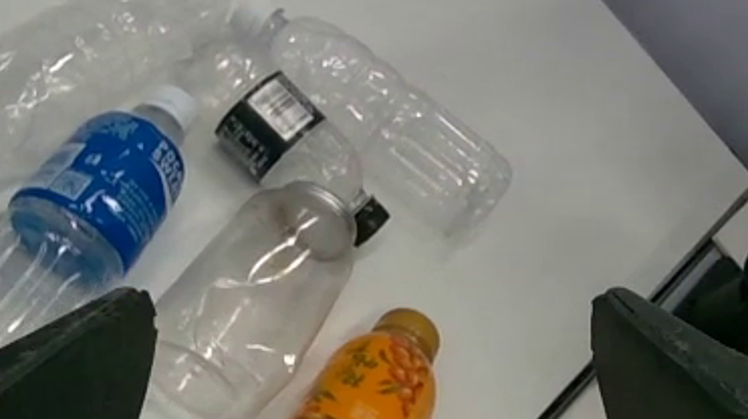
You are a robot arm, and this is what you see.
Measure the gap from the fingertips to the orange bottle at [359, 413].
It's 23.7 cm.
